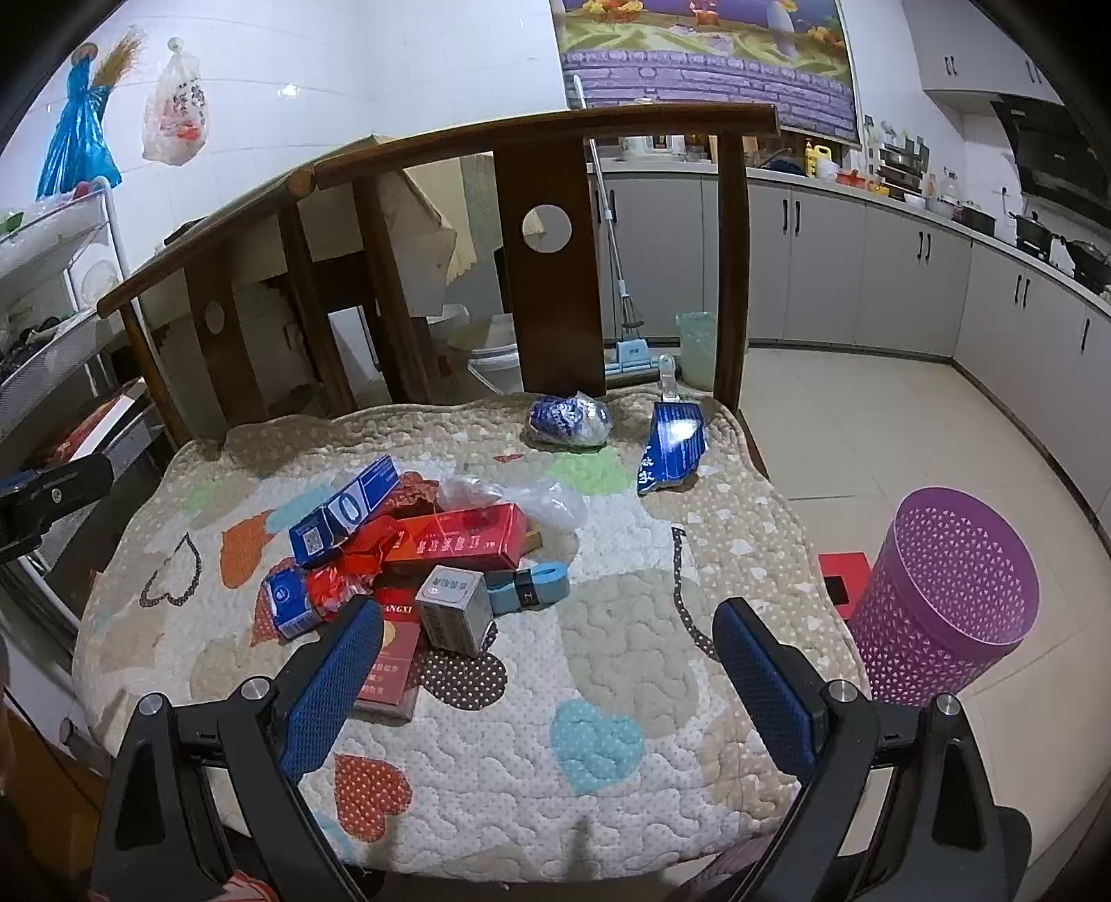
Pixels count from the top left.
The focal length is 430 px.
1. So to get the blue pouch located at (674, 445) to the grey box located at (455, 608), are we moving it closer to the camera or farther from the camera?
closer
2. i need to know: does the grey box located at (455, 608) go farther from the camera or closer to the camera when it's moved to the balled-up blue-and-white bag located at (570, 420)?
farther
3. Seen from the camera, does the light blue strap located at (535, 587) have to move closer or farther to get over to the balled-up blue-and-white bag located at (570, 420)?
farther
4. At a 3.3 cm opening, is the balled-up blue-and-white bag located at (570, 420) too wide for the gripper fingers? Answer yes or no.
yes
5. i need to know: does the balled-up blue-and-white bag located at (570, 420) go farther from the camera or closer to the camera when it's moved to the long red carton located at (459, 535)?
closer
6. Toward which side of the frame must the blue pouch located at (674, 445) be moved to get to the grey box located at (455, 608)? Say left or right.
left
